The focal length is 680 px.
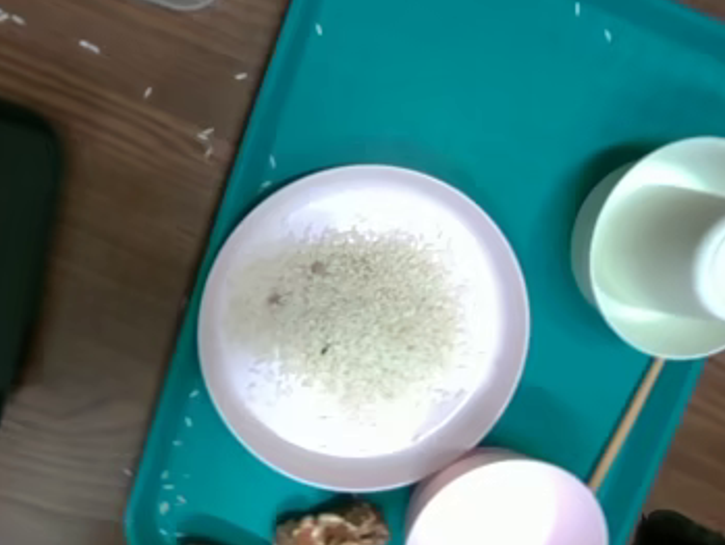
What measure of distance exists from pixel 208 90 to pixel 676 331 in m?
0.289

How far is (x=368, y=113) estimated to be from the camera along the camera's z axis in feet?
1.250

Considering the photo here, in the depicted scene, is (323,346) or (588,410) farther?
(588,410)

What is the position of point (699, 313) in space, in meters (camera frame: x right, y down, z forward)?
(0.166, 0.020, 0.347)

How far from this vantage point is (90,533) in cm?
38.9

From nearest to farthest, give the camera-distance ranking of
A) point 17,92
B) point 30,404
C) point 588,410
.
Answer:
1. point 17,92
2. point 30,404
3. point 588,410

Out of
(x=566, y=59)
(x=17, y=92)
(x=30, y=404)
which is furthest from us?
(x=566, y=59)

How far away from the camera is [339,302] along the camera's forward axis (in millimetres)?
378

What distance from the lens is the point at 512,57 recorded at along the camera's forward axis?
15.42 inches

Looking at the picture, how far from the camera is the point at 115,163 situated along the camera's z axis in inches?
14.30

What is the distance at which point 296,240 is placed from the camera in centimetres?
37.7

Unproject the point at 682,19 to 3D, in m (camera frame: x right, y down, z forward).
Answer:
(0.177, -0.140, 0.393)

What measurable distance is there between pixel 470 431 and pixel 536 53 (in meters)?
0.220

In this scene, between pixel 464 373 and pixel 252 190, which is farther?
pixel 464 373

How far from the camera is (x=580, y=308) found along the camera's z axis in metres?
0.419

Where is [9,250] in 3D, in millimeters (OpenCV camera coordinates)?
(-194, -12, 357)

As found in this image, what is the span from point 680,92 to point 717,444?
0.744ft

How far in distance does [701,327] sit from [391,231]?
0.180 m

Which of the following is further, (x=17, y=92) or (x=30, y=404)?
(x=30, y=404)

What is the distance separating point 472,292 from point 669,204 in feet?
0.370

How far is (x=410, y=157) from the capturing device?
389 mm

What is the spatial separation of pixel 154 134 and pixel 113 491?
211 millimetres

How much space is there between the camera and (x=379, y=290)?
1.258 feet
